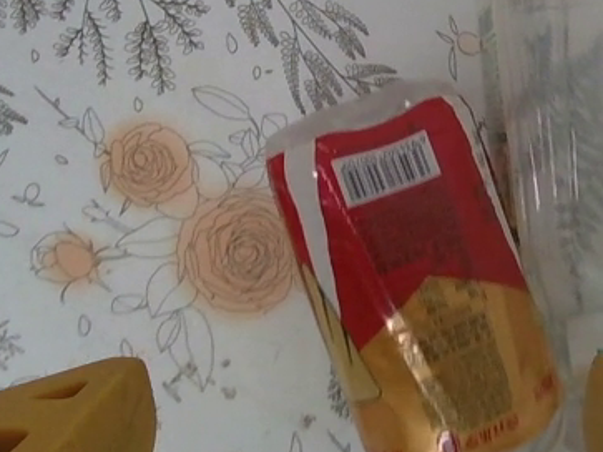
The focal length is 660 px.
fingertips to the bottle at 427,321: 6 cm
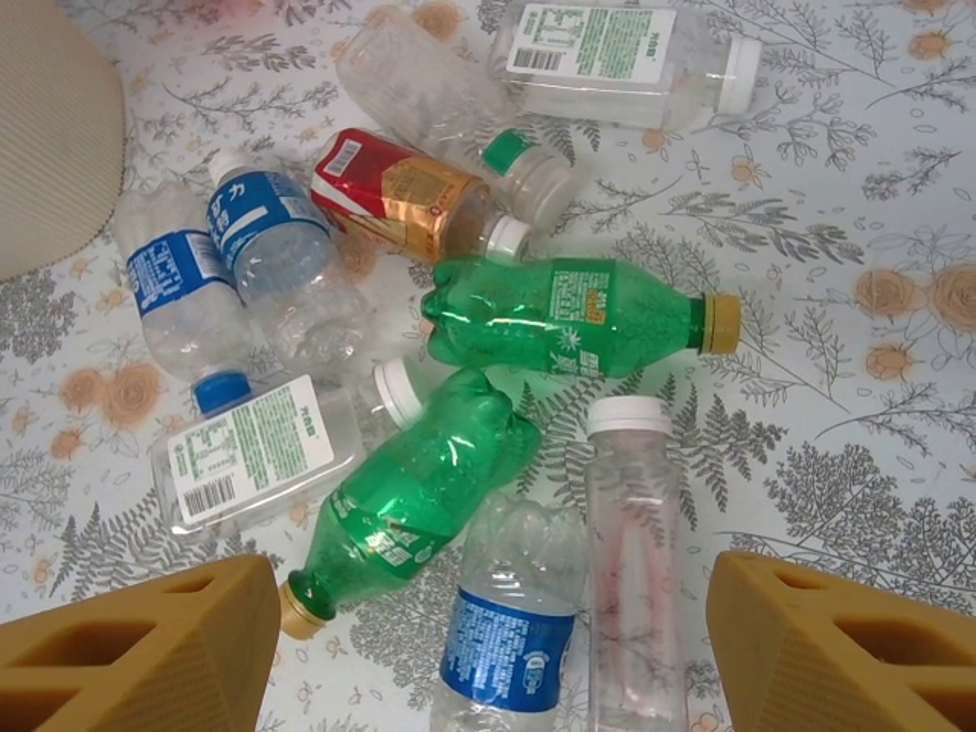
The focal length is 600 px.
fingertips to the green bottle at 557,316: 21 cm
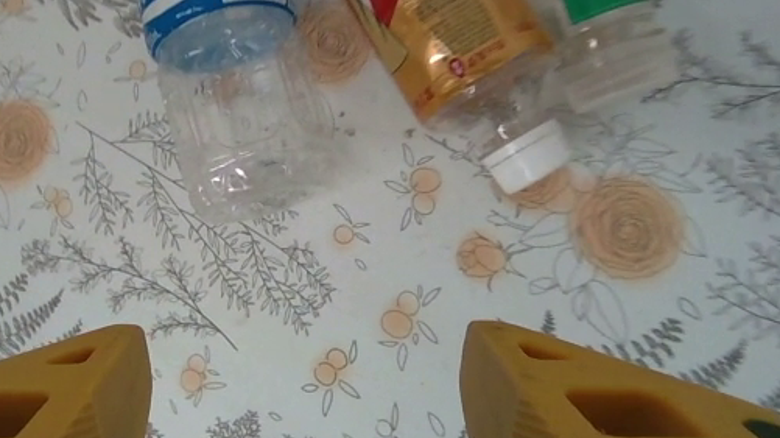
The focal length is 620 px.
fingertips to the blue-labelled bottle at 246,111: 19 cm
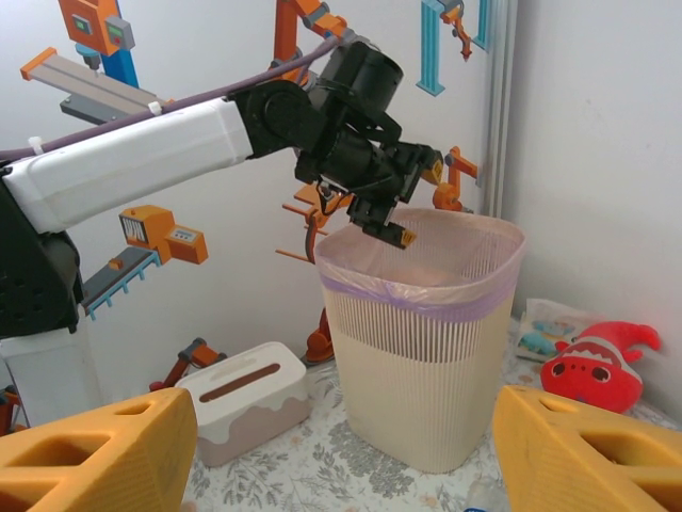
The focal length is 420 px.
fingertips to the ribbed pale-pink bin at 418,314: 37 cm
